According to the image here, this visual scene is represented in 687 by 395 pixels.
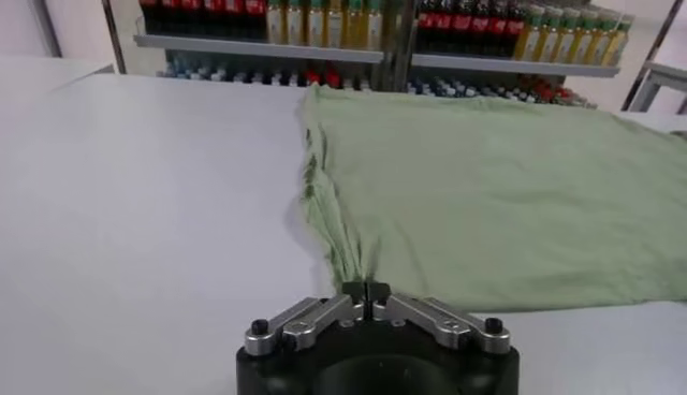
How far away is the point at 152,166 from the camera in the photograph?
341mm

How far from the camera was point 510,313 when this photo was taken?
0.231 meters

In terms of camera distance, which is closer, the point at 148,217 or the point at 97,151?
the point at 148,217

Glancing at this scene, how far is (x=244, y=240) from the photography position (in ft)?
0.870

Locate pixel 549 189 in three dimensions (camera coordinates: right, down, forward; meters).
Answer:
(0.219, -0.015, 0.375)

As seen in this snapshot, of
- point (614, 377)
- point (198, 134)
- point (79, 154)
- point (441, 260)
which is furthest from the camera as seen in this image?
point (198, 134)

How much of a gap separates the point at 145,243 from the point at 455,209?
0.257 metres

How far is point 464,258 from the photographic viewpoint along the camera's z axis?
0.270 meters

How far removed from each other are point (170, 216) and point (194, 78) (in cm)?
121.9

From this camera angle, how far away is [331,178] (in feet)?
1.140

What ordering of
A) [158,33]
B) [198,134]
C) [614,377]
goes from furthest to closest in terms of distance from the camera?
[158,33] → [198,134] → [614,377]

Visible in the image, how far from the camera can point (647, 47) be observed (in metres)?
1.517

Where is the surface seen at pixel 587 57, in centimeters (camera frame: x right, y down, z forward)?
(98.1, -58.6, 141.0)

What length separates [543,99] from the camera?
4.934 ft

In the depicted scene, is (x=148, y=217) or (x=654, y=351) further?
(x=148, y=217)

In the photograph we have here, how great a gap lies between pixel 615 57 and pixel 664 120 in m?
1.029

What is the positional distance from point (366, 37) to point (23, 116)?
3.738ft

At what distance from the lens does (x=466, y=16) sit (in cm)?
130.6

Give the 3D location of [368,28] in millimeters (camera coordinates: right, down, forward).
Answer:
(92, -641, 1295)

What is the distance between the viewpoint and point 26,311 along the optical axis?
19.8 cm

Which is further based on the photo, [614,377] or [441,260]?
[441,260]

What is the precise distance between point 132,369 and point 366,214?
196 mm

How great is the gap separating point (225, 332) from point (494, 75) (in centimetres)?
176.2
